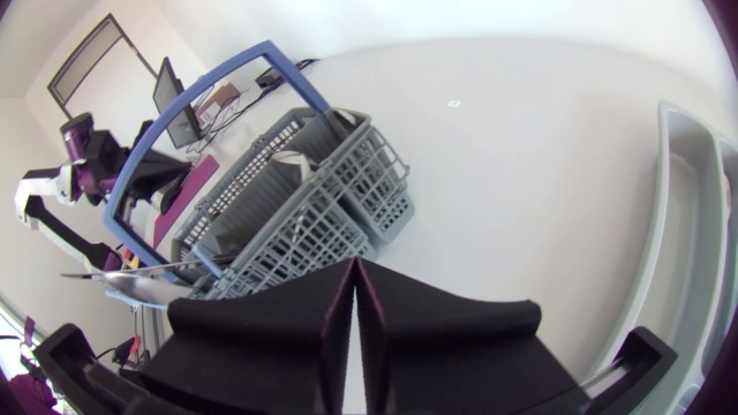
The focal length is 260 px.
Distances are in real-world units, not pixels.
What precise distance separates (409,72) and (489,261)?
42.7 cm

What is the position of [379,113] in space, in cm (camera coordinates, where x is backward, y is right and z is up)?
(-43.5, 3.7, 13.9)

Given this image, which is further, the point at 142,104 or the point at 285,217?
the point at 142,104

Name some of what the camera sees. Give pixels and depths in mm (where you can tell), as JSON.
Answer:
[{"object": "organizer", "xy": [683, 197]}, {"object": "blue-handled grey basket", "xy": [375, 183], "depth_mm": 225}]

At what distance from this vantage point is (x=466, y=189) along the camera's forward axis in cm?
25.3

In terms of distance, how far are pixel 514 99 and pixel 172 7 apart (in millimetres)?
2633

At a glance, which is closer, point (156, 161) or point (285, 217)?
point (285, 217)

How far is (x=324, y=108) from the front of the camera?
0.893 ft

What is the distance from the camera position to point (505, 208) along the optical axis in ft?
0.713

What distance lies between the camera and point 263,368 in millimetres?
36

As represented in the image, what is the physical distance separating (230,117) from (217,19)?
0.751 metres

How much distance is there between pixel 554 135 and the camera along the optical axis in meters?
0.232

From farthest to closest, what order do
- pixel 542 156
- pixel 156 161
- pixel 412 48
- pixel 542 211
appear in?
pixel 412 48 > pixel 156 161 > pixel 542 156 > pixel 542 211

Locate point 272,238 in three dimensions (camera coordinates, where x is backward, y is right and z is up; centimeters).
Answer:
(-17.0, -5.8, -3.0)

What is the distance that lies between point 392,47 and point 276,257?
672mm

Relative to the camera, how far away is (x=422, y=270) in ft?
0.729

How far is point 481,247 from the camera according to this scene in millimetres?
207

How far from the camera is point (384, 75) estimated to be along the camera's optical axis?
1.758ft
